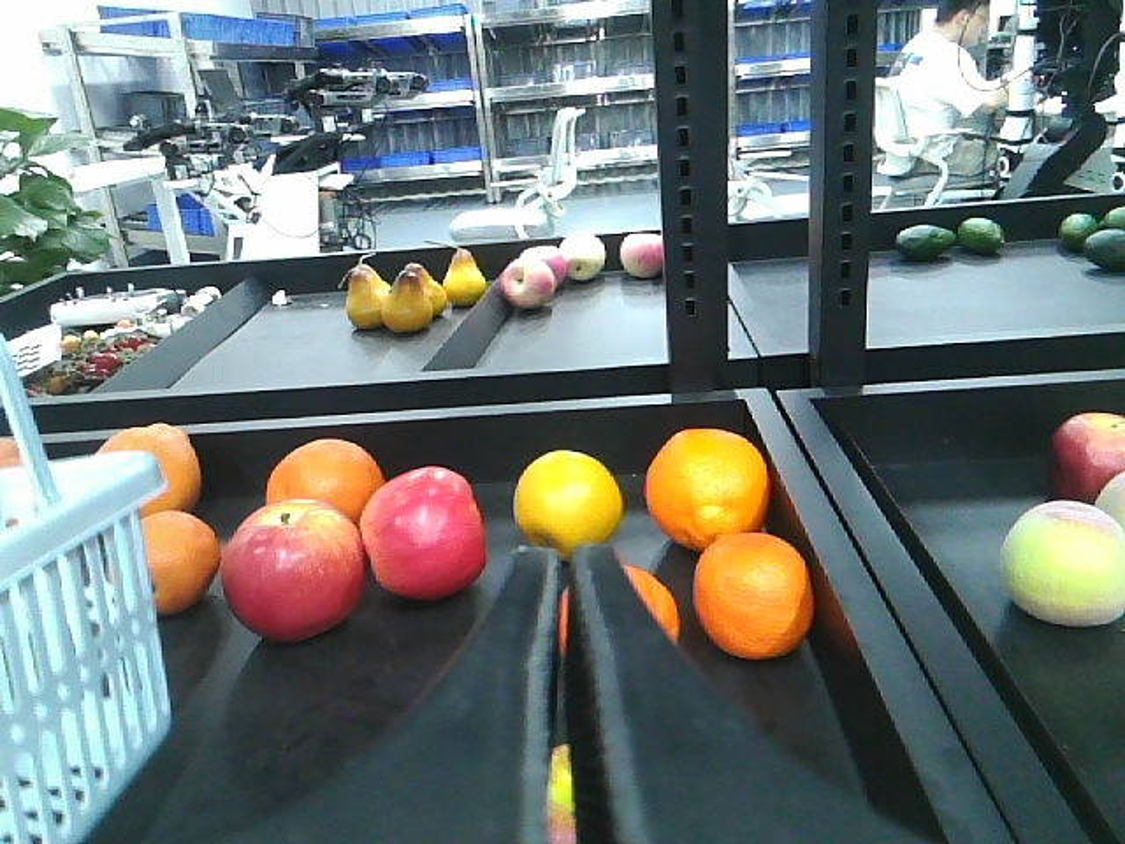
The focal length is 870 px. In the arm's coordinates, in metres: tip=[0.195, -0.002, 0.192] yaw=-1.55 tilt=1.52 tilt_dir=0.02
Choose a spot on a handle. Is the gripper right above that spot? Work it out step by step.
Handle: at (48, 491)
Spot straight below the gripper: below the picture
Gap right in the picture ~ -0.231 m
Gap up in the picture ~ 0.246 m
Picture right, in the arm's axes = (cos(yaw), sin(yaw)) = (cos(-1.55), sin(-1.55)) = (0.021, -1.000)
Picture up, in the arm's axes = (-sin(yaw), cos(yaw)) = (1.000, 0.021)
Move = gap right * picture right + gap up * picture up = -0.231 * (0.021, -1.000) + 0.246 * (1.000, 0.021) = (0.241, 0.236) m
Target = tip + move = (0.195, -0.002) + (0.241, 0.236) = (0.436, 0.234) m
Length of the move = sqrt(0.241**2 + 0.236**2) = 0.337 m
Lined up (within 0.02 m)? 0.337 >= 0.02, so no
